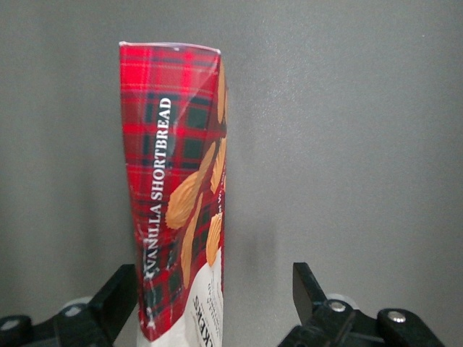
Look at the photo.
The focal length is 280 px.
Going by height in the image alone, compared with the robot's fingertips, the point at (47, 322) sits lower.
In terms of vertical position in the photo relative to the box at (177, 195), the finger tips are further down.
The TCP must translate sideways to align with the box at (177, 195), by 1.1 cm left.
